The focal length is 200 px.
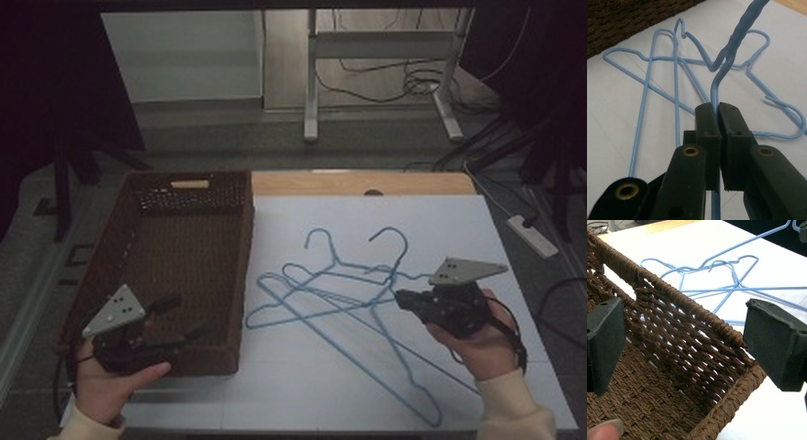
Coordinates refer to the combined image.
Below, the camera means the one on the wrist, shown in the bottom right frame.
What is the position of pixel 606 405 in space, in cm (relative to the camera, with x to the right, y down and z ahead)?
(-9.7, 8.1, 20.3)

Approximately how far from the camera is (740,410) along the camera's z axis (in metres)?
0.24

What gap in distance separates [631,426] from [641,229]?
0.55 metres

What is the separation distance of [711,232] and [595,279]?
0.43 metres

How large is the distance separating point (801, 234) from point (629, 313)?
0.28m

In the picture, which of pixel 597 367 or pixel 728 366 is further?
pixel 728 366

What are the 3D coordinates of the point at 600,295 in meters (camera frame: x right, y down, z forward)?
(-0.142, -0.051, 0.276)

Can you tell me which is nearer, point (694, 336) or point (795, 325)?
point (795, 325)

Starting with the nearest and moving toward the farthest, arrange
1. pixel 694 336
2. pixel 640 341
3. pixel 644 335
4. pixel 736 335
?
pixel 736 335
pixel 694 336
pixel 644 335
pixel 640 341

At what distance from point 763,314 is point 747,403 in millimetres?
176

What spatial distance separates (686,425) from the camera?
0.21 m

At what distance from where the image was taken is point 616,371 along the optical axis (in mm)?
231

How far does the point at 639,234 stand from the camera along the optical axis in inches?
20.86

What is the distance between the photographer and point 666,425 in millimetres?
205

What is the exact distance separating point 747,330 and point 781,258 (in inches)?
19.93

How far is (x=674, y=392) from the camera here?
0.758 ft

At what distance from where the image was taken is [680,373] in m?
0.22

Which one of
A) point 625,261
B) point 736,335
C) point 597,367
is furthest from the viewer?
point 625,261

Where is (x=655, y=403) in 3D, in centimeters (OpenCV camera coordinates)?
(-4.7, 8.2, 21.7)

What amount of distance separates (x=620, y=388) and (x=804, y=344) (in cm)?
19.7

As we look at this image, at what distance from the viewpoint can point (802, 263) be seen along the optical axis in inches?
21.62

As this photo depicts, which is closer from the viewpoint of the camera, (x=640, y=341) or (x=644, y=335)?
(x=644, y=335)

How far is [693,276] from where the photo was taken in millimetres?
417
